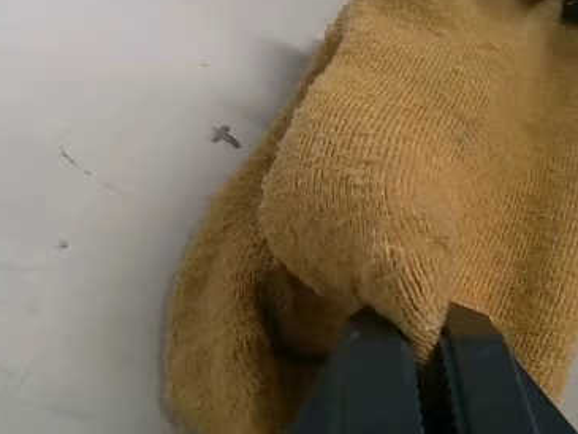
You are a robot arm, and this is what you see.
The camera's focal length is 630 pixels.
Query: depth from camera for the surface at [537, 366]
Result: I'd say 108 mm.
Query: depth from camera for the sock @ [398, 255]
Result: I'd say 82 mm.
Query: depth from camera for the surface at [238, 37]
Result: I'd say 192 mm.
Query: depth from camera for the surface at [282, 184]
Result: I'd say 106 mm.
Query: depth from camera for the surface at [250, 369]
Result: I'd say 99 mm.
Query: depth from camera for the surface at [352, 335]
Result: I'd say 76 mm.
